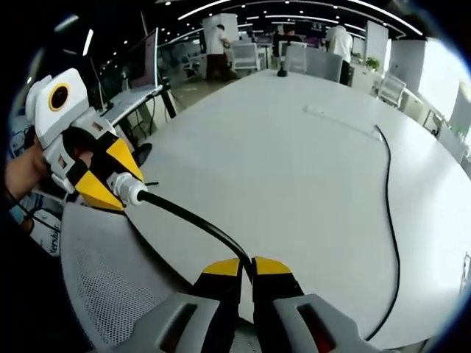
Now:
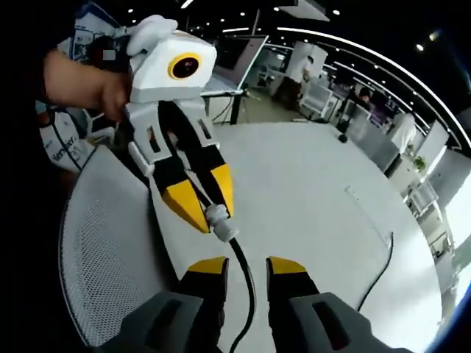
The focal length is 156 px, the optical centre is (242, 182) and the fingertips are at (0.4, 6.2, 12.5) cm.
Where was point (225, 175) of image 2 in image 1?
[122, 148]
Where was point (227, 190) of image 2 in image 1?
[127, 158]
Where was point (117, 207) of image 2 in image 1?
[103, 245]
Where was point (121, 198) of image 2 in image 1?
[104, 236]
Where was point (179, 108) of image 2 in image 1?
[77, 126]
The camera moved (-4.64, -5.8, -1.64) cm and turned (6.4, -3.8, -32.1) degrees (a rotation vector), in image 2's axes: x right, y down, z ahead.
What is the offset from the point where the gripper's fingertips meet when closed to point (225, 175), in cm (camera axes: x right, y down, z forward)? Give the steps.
Same point in image 1: (122, 148)
Lens distortion: too large to triangulate
Depth ≈ 14.1 cm
Right of the camera = (x − centre x) × depth ÷ focal length = (225 − 242) × 14.1 ÷ 156 = -1.5 cm
Down from the camera = (y − centre y) × depth ÷ focal length = (175 − 182) × 14.1 ÷ 156 = -0.6 cm
Offset = (right, down, depth) − fingertips = (-1.5, -0.6, 14.1) − (0.4, 6.2, 12.5) = (-1.9, -6.8, 1.6) cm
Would the fingertips close on that exact spot? no
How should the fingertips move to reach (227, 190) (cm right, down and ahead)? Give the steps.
Same point in image 1: (127, 158)
Lens distortion: too large to triangulate
Depth ≈ 13.9 cm
Right of the camera = (x − centre x) × depth ÷ focal length = (227 − 242) × 13.9 ÷ 156 = -1.3 cm
Down from the camera = (y − centre y) × depth ÷ focal length = (190 − 182) × 13.9 ÷ 156 = 0.7 cm
Offset = (right, down, depth) − fingertips = (-1.3, 0.7, 13.9) − (0.4, 6.2, 12.5) = (-1.7, -5.5, 1.4) cm
Would the fingertips close on that exact spot? no
